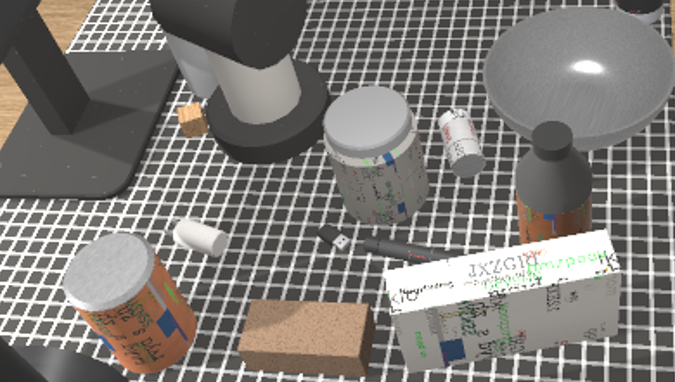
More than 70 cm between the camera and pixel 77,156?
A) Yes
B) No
A
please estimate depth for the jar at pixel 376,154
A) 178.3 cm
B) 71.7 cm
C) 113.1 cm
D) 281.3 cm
B
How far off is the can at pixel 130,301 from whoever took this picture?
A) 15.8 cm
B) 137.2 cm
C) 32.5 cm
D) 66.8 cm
D
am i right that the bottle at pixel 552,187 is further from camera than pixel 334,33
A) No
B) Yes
A
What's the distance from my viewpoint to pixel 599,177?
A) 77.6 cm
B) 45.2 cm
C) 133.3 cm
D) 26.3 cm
A
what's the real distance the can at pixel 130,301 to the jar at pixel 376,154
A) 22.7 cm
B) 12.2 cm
A
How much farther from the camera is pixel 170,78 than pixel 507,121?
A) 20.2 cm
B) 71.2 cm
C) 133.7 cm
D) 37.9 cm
A
